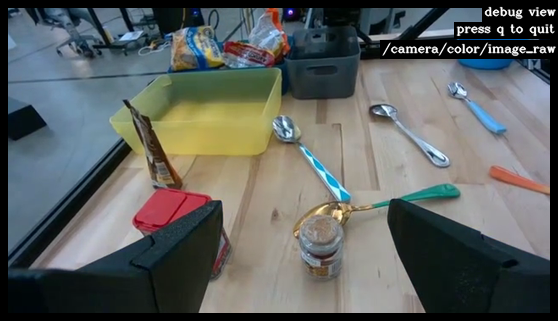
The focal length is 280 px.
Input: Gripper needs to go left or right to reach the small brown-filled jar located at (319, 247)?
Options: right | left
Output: right
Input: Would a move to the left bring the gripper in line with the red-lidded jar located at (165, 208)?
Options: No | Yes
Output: Yes
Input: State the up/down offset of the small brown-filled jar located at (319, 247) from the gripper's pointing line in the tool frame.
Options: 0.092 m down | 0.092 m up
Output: 0.092 m down
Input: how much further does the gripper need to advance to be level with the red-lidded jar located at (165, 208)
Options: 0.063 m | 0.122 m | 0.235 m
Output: 0.122 m
